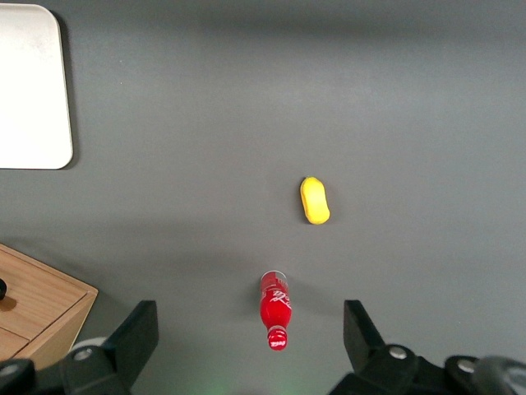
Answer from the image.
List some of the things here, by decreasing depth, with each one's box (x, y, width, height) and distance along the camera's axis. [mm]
- yellow toy: [300, 177, 30, 48], 558 mm
- white tray: [0, 4, 72, 165], 558 mm
- wooden drawer box: [0, 244, 98, 125], 508 mm
- red soda bottle: [260, 271, 32, 80], 502 mm

